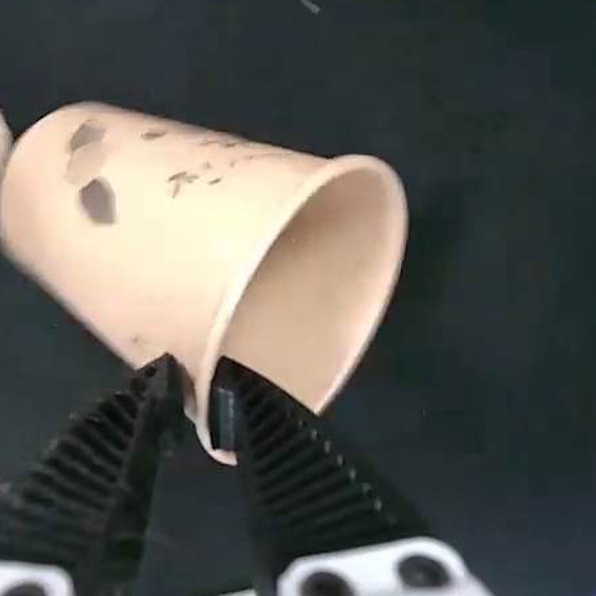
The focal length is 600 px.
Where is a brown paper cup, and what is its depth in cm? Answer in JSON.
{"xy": [203, 246], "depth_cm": 13.4}
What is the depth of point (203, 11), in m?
0.183
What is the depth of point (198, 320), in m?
0.129
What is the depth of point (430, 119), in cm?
19.3
